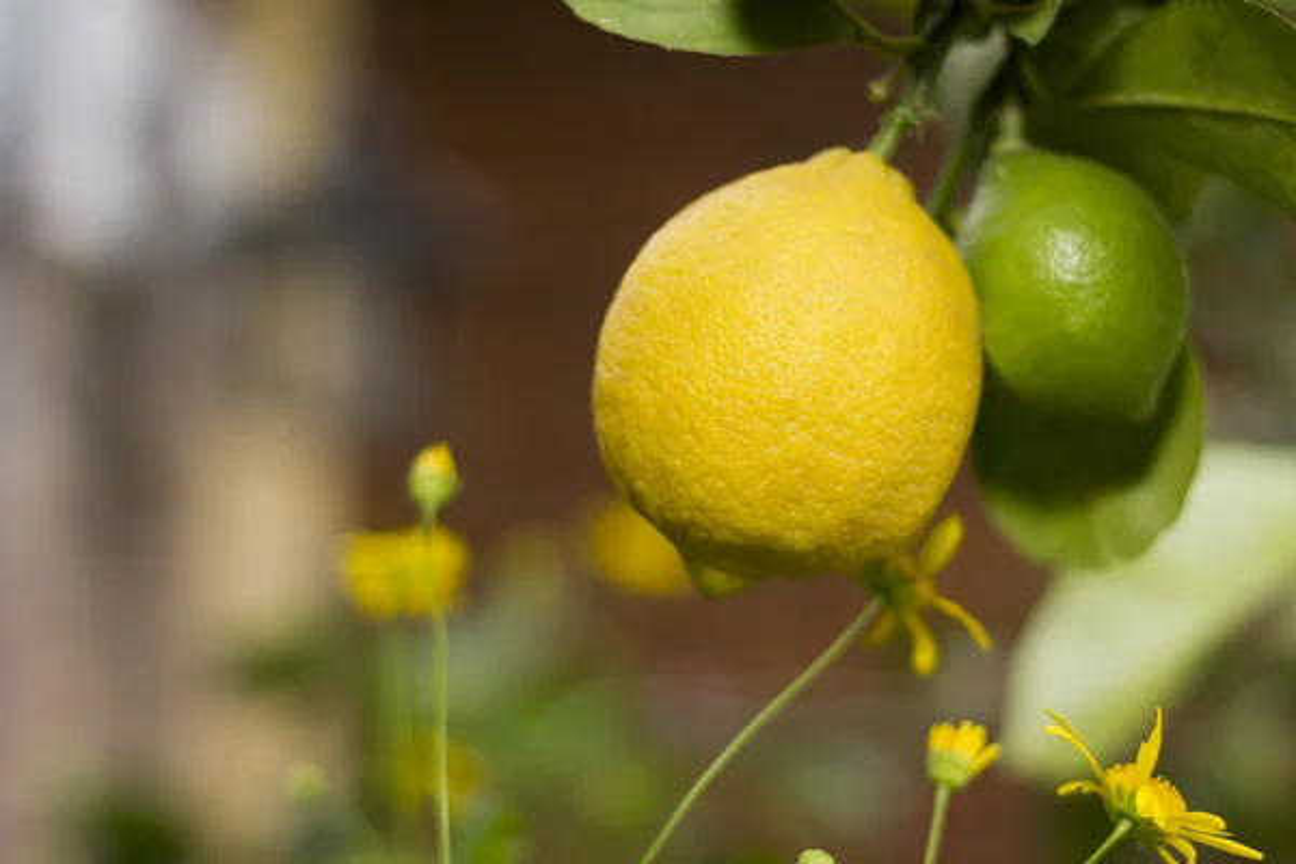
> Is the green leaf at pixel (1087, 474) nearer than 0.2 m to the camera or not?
no
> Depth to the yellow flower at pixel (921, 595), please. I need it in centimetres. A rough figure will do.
44 cm
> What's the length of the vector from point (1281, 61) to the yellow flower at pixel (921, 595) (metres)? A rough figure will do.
0.12 m
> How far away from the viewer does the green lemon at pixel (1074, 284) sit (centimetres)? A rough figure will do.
41 cm
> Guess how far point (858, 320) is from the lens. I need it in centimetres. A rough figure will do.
39 cm
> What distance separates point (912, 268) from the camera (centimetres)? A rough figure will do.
40 cm
